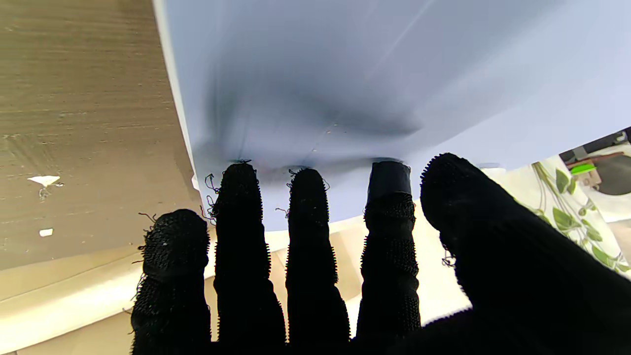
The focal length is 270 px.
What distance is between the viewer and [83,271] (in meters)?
0.400

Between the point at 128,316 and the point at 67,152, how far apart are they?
394mm

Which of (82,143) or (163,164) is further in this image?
(163,164)

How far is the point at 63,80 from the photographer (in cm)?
9.1

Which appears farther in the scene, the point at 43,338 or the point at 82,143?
the point at 43,338

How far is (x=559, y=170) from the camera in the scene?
82.2 cm

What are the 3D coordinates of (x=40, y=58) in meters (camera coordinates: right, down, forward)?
(-0.082, -0.036, 0.080)

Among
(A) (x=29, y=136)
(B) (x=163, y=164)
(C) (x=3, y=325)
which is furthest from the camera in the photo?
(C) (x=3, y=325)

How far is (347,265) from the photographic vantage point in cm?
49.8

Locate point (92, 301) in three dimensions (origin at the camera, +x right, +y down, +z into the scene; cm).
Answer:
(-32.5, 18.5, 39.7)

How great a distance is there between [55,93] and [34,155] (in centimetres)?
5.4

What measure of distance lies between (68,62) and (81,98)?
2.0 centimetres

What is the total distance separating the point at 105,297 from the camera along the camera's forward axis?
1.320ft

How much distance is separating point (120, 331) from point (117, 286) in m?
0.066

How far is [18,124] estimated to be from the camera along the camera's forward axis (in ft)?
0.340

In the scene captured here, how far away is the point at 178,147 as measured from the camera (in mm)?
155

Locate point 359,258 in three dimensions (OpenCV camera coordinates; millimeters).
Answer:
(91, 153, 509)

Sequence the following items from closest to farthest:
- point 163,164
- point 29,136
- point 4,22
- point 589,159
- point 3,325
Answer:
point 4,22 < point 29,136 < point 163,164 < point 3,325 < point 589,159

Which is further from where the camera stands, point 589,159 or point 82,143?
point 589,159

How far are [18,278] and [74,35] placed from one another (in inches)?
18.20

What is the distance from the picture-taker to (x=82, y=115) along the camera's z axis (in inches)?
4.30

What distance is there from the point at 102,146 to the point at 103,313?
1.301 ft

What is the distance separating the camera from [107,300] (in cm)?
40.2
